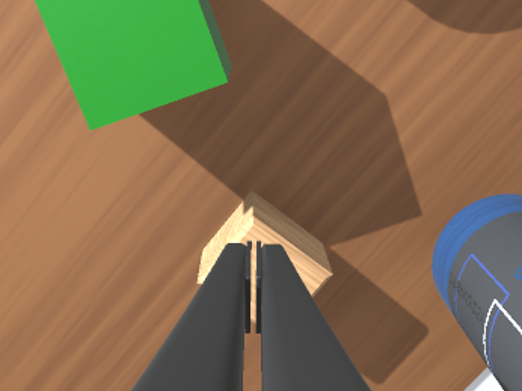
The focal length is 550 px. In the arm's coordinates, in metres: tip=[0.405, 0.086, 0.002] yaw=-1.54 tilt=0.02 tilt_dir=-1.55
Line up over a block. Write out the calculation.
Block: pixel (269, 228)
Spot straight below the gripper: (250, 173)
Error right in the picture ≈ 0.005 m
Error up in the picture ≈ -0.009 m
Picture right, in the arm's axes = (cos(yaw), sin(yaw)) = (cos(-1.54), sin(-1.54)) = (0.031, -1.000)
Picture up, in the arm's axes = (-sin(yaw), cos(yaw)) = (1.000, 0.031)
Move = error right · picture right + error up · picture up = 0.005 · (0.031, -1.000) + (-0.009) · (1.000, 0.031) = (-0.009, -0.005) m
Goal = tip + move = (0.405, 0.086) + (-0.009, -0.005) = (0.396, 0.081) m
Distance to move = √((-0.009)² + (-0.005)²) = 0.010 m
Already lined up (within 0.02 m)? 0.010 < 0.02, so yes
